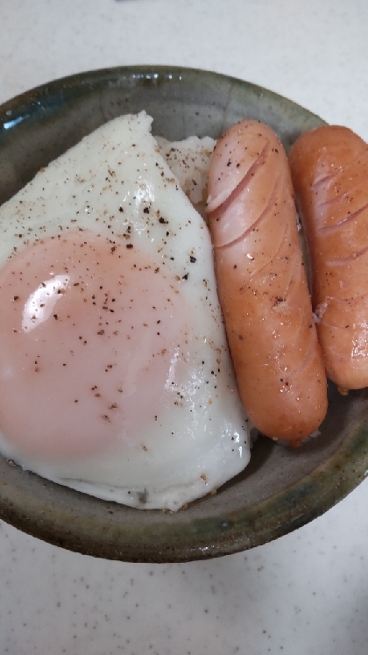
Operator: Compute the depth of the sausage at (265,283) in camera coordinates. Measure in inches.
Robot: ~5.6 in
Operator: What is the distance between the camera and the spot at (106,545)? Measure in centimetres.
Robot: ~11.6 cm
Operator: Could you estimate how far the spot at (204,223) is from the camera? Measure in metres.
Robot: ~0.155 m
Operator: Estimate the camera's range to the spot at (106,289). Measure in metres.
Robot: ~0.139 m
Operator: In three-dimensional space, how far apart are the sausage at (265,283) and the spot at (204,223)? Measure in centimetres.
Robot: ~2.8 cm
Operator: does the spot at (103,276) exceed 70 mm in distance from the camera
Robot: Yes
